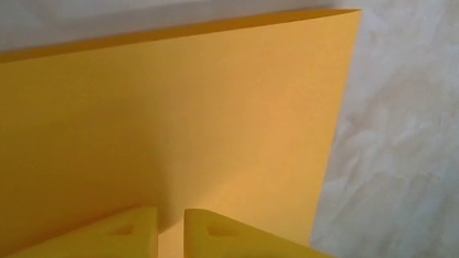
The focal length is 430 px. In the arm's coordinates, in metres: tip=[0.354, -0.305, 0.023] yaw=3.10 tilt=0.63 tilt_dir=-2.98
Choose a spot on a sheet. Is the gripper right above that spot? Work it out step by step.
Sheet: at (154, 122)
Spot straight below the gripper: (168, 224)
Gap right in the picture ≈ -0.004 m
Gap up in the picture ≈ 0.026 m
Picture right, in the arm's axes = (cos(yaw), sin(yaw)) = (cos(3.10), sin(3.10)) = (-0.999, 0.042)
Picture up, in the arm's axes = (-sin(yaw), cos(yaw)) = (-0.042, -0.999)
Move = gap right × picture right + gap up × picture up = -0.004 × (-0.999, 0.042) + 0.026 × (-0.042, -0.999) = (0.003, -0.026) m
Goal = tip + move = (0.354, -0.305) + (0.003, -0.026) = (0.357, -0.331) m
Distance to move = √(0.003² + (-0.026)²) = 0.026 m
Lined up (within 0.02 m)? 0.026 ≥ 0.02, so no
